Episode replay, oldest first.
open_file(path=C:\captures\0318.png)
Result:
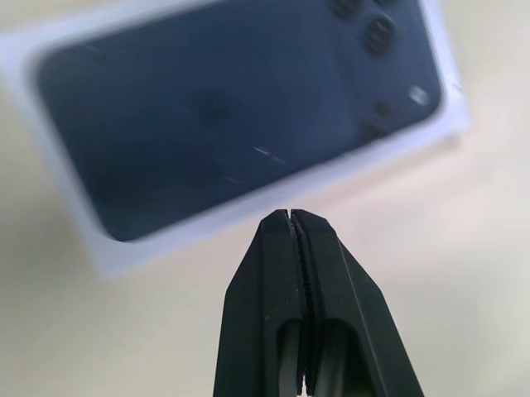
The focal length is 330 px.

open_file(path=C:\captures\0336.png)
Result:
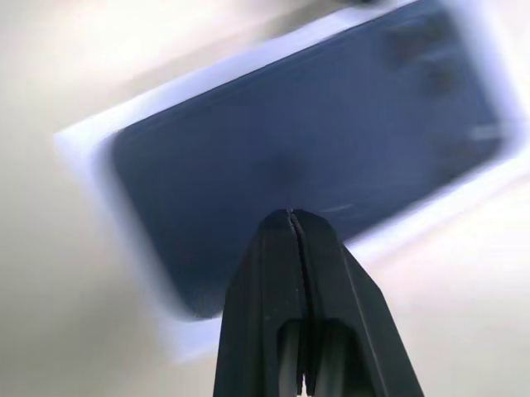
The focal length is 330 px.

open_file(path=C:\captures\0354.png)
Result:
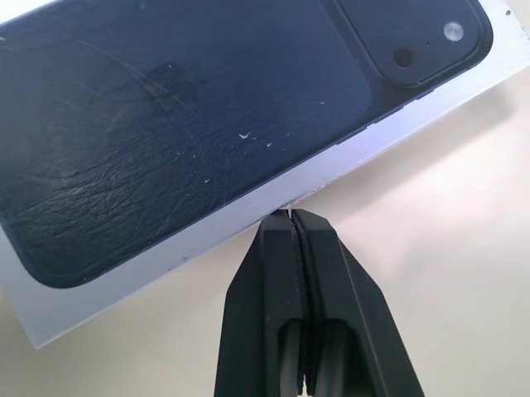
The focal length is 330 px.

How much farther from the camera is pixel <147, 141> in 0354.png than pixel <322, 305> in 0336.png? 3.3 centimetres
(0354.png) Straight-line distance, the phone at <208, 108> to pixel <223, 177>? 2.1 centimetres
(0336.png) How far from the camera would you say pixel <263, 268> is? 6.5 centimetres
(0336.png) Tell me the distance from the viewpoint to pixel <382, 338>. 5.9 centimetres
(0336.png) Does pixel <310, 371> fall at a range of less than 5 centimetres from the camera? No
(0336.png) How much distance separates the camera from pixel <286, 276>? 6.4 centimetres
